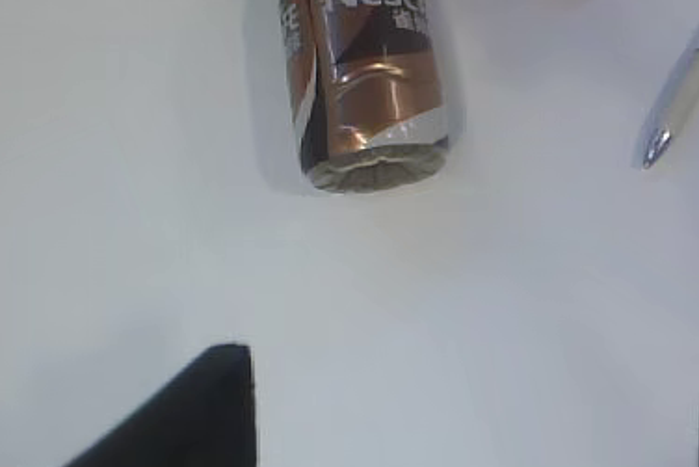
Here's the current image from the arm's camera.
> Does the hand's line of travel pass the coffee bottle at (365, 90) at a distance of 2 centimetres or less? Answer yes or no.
No
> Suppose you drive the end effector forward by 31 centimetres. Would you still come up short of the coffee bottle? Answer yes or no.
No
